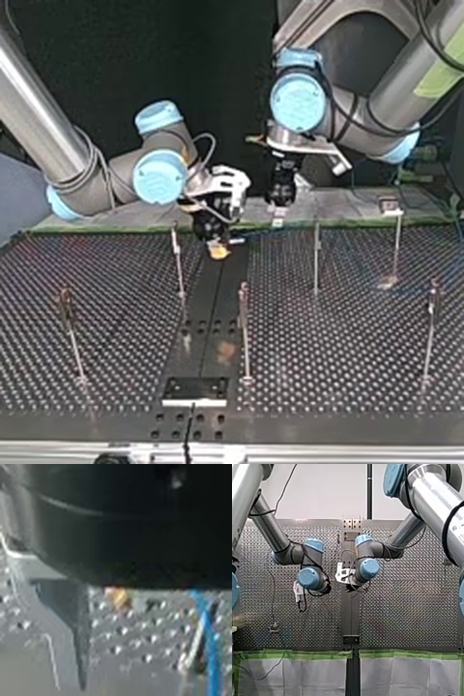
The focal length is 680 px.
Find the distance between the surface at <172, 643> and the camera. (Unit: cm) 43.8 centimeters
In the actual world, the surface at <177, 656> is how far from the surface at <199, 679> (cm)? 2.3 centimeters
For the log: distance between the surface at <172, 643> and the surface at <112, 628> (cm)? 4.1 centimeters
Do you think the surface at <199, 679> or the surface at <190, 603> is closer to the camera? The surface at <199, 679>
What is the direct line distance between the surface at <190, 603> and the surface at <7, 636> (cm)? 13.5 centimeters
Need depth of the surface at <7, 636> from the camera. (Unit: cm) 41.7 centimeters
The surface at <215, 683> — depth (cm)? 40.7 centimeters
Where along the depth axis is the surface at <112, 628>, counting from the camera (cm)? 44.1 centimeters
